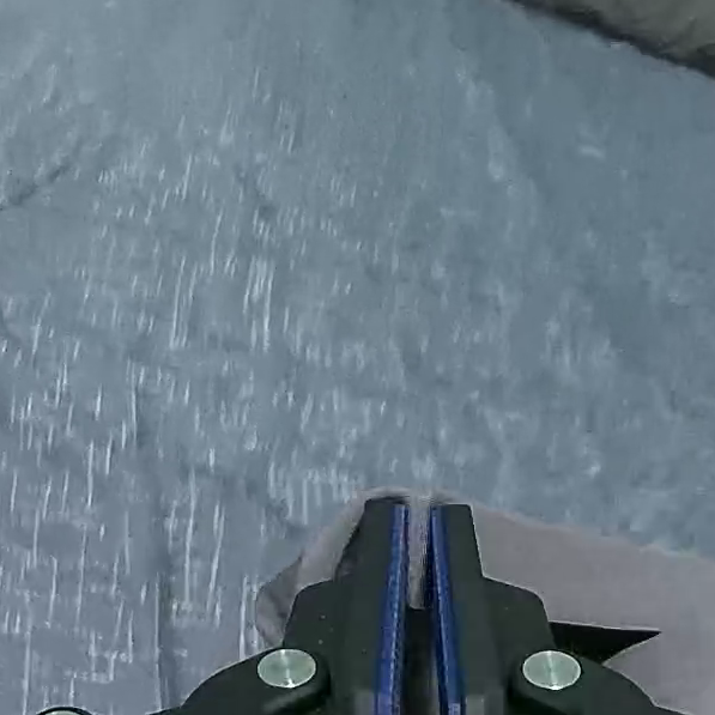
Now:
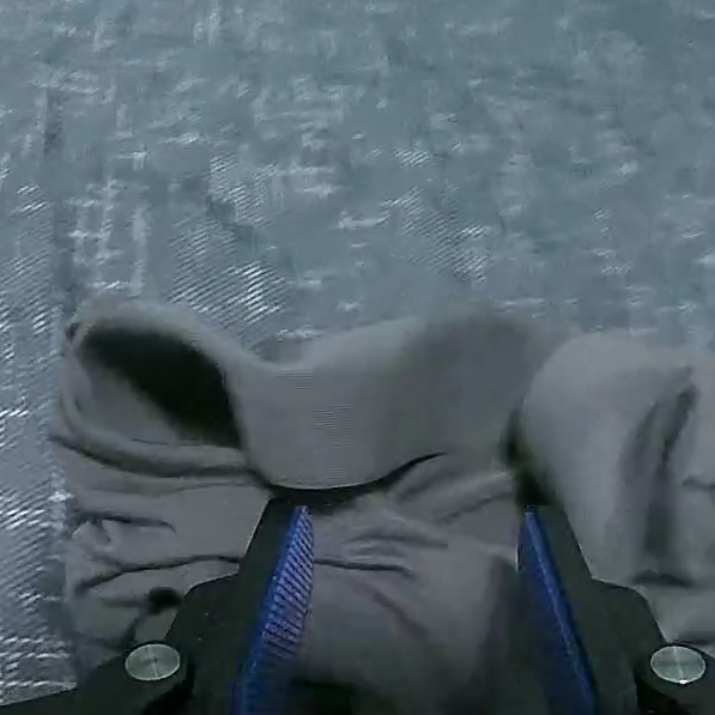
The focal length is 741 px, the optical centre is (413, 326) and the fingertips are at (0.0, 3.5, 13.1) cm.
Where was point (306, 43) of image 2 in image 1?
[340, 355]
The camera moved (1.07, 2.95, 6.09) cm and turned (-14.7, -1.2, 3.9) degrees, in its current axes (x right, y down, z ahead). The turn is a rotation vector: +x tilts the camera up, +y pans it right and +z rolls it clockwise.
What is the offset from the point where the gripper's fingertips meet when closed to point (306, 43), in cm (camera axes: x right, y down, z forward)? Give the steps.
Match in image 1: (340, 355)
Lens distortion: too large to triangulate
Estimated depth: about 22.3 cm
Right of the camera: about -3.4 cm
Down from the camera: about -9.0 cm
Offset = (right, down, depth) - fingertips = (-3.4, -9.0, 22.3) - (0.0, 3.5, 13.1) = (-3.4, -12.5, 9.2) cm
Between the fingers? no
